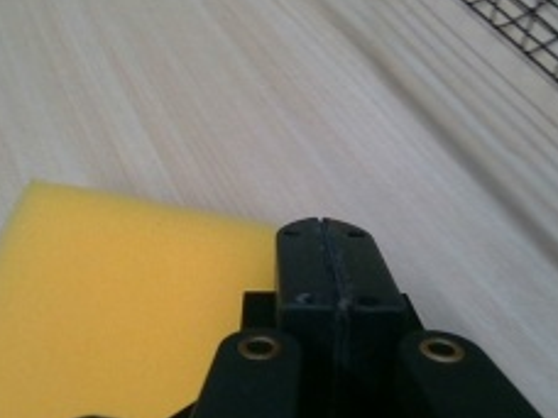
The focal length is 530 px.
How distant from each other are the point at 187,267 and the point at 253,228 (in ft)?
0.068

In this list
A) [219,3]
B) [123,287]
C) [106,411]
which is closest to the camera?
[106,411]

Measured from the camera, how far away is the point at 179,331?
133mm

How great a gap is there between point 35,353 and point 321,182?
0.294ft

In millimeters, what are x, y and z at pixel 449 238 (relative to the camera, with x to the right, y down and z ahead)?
(44, 8, 138)

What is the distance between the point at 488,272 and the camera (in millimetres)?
132

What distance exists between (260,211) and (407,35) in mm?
76

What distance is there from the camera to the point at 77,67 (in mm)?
186

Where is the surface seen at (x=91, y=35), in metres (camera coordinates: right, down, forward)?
(-0.068, -0.063, 0.192)

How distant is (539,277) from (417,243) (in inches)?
1.18

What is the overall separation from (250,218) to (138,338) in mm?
44

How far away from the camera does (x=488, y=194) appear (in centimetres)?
14.2

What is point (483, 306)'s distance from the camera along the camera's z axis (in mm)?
128

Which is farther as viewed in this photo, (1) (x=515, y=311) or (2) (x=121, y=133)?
(2) (x=121, y=133)

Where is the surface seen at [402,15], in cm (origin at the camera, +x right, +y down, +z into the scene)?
(4.0, -6.3, 17.6)

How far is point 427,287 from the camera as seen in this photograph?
13.2cm

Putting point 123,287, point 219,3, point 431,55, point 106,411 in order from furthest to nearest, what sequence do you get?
1. point 219,3
2. point 431,55
3. point 123,287
4. point 106,411

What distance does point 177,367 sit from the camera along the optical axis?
0.374 feet

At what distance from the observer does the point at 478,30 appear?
0.553 feet

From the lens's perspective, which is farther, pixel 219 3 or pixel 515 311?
pixel 219 3

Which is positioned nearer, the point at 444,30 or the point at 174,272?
the point at 174,272

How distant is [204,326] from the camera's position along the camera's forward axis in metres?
0.124

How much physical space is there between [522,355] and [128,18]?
0.549 feet
